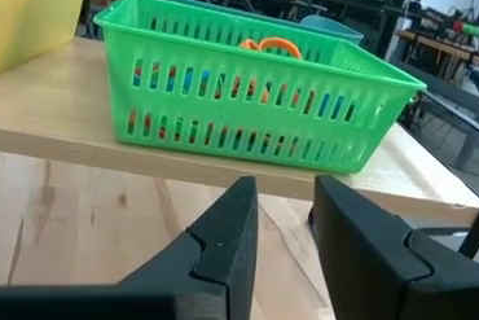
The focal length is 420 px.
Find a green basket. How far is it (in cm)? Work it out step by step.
Location: (211, 97)
Endpoints: (107, 63), (394, 120)
Size in the image = sqrt((394 - 107)^2 + (120 - 63)^2) = 293 px
Physical size ≈ 13.6 cm
Depth = focal length * physical size / size in the image = 420 * 13.6 / 293 = 19.5 cm
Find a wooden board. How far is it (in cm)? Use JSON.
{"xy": [33, 113], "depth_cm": 21.4}
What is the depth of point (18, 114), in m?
0.209
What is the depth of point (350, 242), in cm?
8.1
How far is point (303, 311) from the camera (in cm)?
33.2
